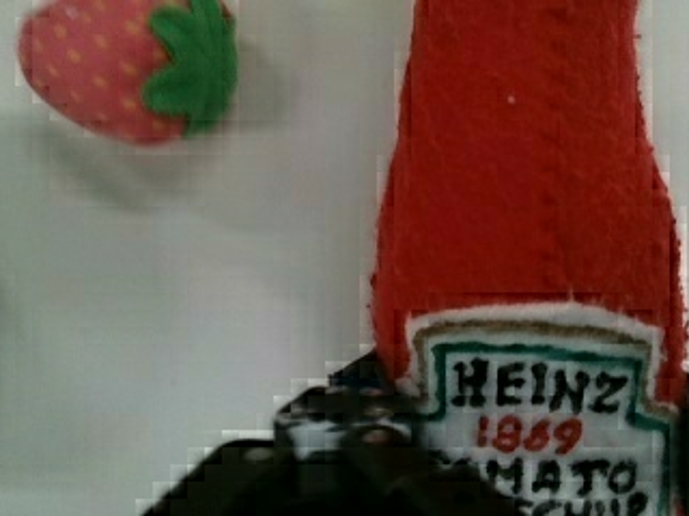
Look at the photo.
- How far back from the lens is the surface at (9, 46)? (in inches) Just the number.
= 7.9
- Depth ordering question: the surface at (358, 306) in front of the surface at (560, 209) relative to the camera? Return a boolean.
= False
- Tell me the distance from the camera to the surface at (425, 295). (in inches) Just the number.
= 4.9
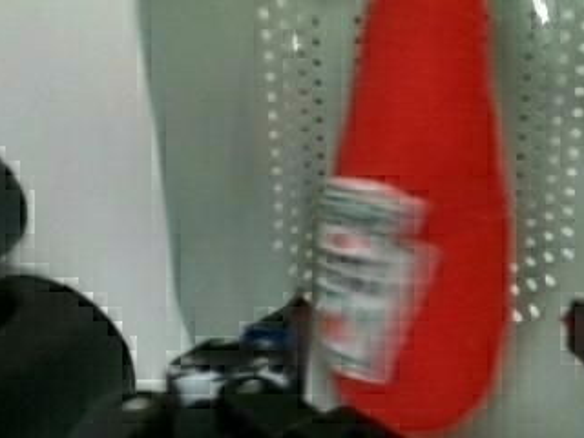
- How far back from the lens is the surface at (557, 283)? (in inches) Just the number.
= 8.9
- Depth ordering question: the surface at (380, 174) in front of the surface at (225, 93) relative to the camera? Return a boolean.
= True
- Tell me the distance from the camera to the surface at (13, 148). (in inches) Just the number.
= 10.2
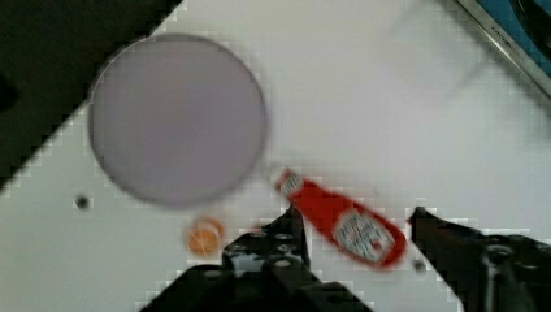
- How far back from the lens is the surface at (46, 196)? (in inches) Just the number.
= 22.0
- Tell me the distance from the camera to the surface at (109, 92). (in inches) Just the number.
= 21.3
